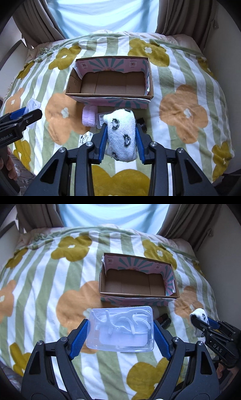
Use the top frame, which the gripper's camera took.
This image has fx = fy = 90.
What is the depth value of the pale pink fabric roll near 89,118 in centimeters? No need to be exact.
about 32 cm
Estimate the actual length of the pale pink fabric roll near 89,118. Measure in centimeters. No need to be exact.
about 8 cm
